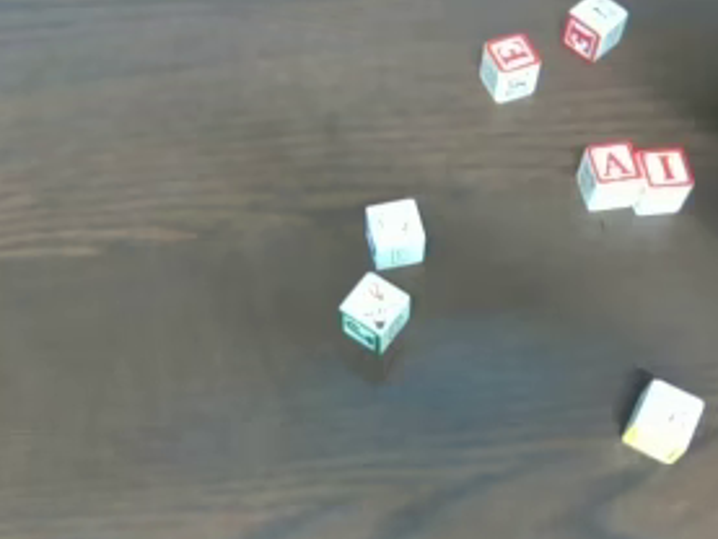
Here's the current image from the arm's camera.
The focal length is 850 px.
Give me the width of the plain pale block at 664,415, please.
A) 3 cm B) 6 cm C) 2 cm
A
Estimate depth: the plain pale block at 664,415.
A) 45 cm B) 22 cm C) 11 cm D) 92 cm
A
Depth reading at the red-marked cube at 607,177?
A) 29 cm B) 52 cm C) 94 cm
B
